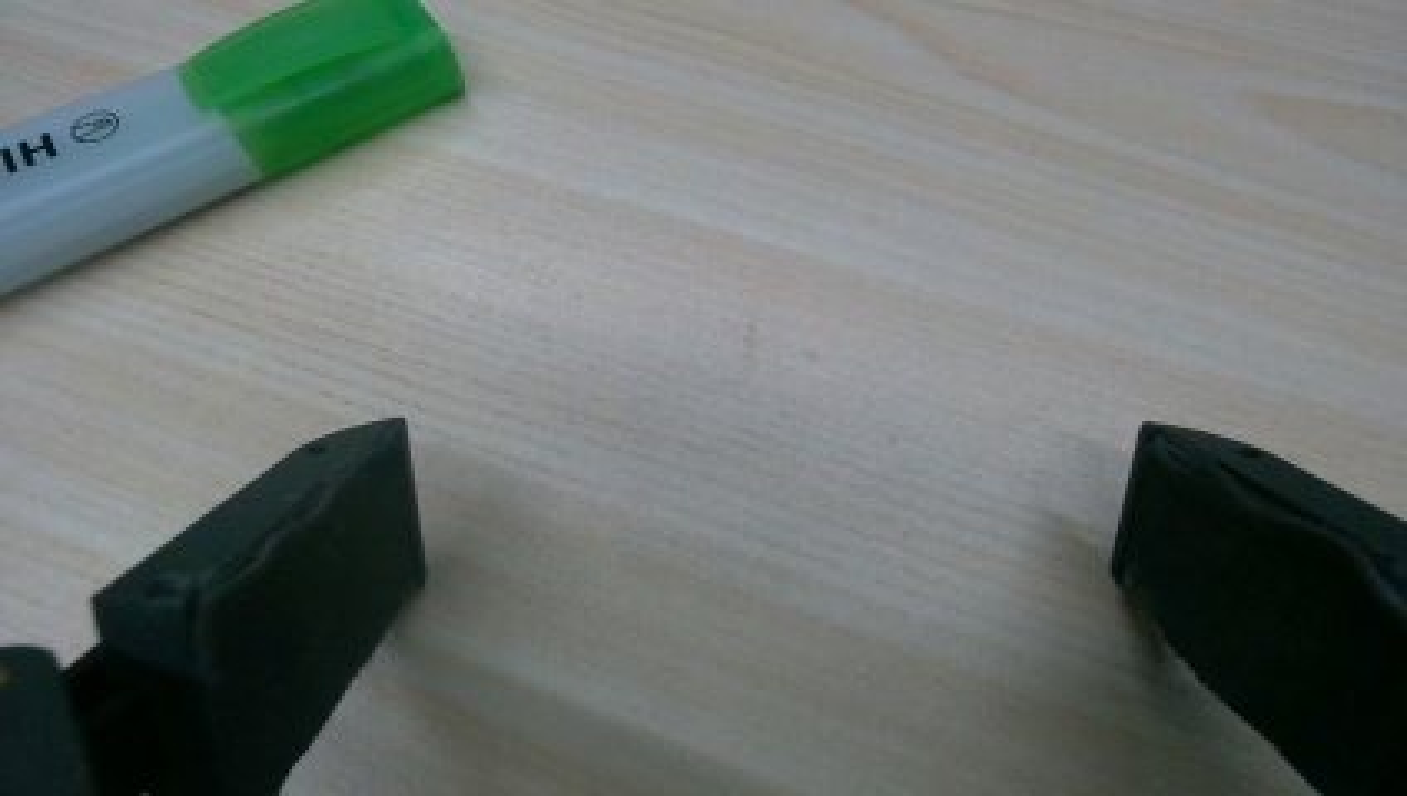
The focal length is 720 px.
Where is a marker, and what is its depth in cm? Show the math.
Location: (217, 127)
Edge pixels: (180, 63), (235, 191)
Span in the image = √((235 − 180)² + (191 − 63)²) = 139 px
True span ≈ 2.4 cm
Depth = focal length × true span ÷ span in the image = 720 × 2.4 ÷ 139 = 12.4 cm
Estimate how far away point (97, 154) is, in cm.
11.2
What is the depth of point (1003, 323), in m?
0.114
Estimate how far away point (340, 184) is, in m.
0.127
